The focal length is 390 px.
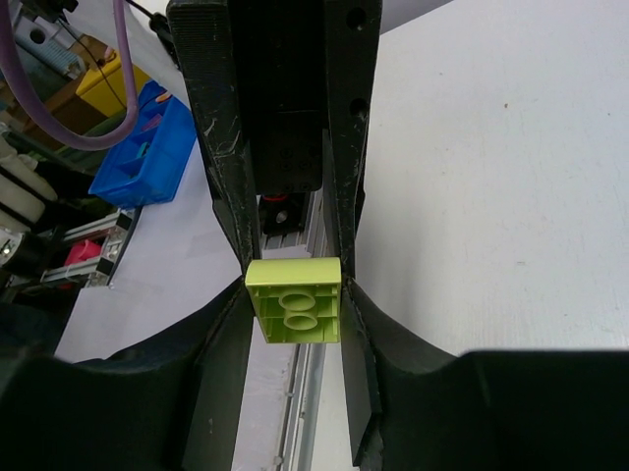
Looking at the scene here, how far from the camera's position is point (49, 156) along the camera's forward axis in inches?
104.82

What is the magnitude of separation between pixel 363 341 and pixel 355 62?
0.113m

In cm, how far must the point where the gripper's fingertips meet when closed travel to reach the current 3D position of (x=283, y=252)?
38.7

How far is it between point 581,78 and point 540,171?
4.66 inches

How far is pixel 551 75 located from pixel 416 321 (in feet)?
1.039

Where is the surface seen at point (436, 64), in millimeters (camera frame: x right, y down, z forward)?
(173, -251, 541)

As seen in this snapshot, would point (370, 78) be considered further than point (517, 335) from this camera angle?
No

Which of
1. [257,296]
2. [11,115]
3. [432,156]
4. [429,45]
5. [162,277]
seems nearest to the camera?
[257,296]

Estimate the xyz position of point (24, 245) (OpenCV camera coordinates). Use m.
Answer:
(-0.704, 0.011, 0.920)

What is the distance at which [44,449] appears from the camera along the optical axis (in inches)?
1.46

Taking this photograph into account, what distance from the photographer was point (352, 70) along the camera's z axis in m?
0.151

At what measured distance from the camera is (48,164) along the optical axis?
222.8cm

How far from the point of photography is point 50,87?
424.4cm

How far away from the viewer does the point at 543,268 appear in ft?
1.114

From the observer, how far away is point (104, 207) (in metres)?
2.442

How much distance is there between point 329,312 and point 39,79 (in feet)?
17.648

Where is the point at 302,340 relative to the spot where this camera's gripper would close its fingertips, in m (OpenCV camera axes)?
(0.001, 0.024, 0.008)

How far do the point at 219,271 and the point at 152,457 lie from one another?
547mm

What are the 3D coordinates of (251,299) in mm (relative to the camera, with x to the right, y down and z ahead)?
(-22, 20, 133)

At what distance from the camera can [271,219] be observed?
22.41 inches

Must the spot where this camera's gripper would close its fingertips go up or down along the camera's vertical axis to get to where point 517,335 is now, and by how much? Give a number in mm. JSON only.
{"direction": "down", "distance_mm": 64}

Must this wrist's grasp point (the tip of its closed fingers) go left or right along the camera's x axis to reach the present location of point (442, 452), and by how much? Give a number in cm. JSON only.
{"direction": "right", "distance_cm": 2.0}

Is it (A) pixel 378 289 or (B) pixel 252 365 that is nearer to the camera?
(A) pixel 378 289

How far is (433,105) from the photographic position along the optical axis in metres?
0.507

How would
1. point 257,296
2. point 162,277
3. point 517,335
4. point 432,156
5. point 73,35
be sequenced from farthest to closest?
1. point 73,35
2. point 162,277
3. point 432,156
4. point 517,335
5. point 257,296

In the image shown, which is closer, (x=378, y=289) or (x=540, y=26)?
(x=378, y=289)

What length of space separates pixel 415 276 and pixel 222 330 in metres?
0.341
